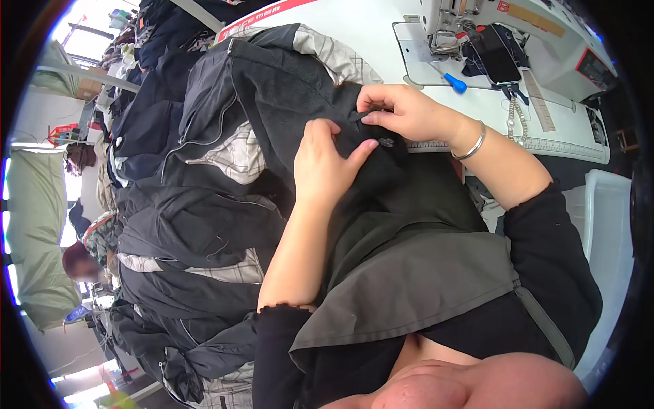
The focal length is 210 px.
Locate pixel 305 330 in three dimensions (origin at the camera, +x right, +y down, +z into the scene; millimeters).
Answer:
(-22, 135, 207)

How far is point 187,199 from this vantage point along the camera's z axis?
1.279ft

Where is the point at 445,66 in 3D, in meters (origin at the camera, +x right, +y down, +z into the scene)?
(0.226, -0.270, 0.278)

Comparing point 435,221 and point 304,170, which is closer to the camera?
point 304,170

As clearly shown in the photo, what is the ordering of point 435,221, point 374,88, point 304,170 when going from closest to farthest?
1. point 374,88
2. point 304,170
3. point 435,221

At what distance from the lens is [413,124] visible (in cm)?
21.0

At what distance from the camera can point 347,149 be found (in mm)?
299

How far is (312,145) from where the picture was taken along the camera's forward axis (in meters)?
0.266

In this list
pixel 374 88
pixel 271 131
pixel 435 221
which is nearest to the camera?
pixel 374 88

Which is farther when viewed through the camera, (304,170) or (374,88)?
(304,170)

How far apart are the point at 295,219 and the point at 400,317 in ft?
0.622

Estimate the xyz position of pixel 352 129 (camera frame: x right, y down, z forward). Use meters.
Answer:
(0.037, -0.110, 0.269)

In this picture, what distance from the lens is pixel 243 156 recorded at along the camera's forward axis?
1.206 feet

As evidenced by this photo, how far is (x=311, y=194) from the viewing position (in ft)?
0.903

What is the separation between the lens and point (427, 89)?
29.4 centimetres

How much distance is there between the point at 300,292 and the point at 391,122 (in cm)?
27.0

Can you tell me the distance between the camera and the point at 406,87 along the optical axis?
198 mm

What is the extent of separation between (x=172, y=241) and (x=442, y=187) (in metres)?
0.567

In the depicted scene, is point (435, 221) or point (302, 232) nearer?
point (302, 232)

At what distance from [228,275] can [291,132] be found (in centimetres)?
32.4

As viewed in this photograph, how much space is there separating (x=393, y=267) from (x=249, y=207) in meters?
0.375

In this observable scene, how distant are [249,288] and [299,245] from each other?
0.208 meters

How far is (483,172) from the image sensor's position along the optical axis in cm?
22.2
